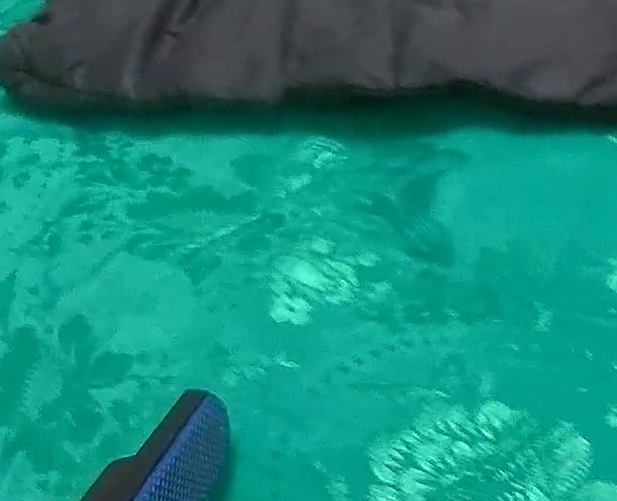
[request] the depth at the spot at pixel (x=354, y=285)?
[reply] 15.4 centimetres
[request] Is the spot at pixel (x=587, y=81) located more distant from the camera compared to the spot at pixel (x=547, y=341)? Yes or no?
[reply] Yes
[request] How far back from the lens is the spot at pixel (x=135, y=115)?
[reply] 22.4 centimetres
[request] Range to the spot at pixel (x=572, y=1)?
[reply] 20.3 centimetres
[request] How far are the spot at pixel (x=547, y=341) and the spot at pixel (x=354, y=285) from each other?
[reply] 5.1 centimetres
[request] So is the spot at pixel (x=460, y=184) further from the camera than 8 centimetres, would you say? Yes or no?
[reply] Yes
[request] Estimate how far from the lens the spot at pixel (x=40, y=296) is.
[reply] 16.7 centimetres
